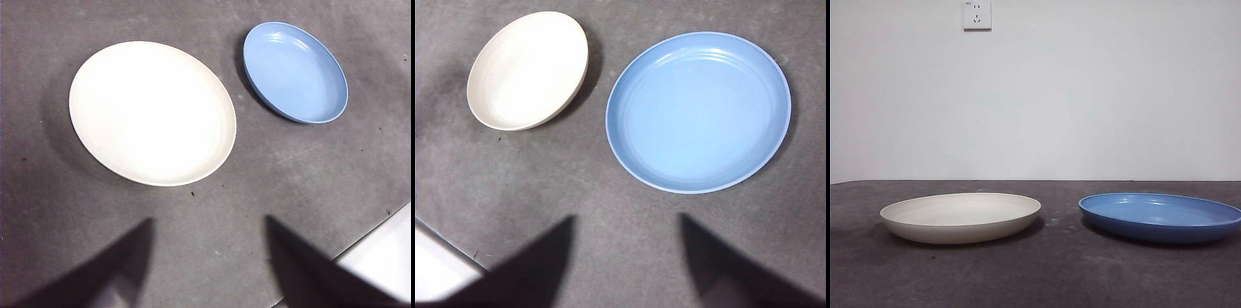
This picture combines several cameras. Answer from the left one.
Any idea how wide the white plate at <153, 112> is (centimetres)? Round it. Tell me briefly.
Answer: I'd put it at 20 cm.
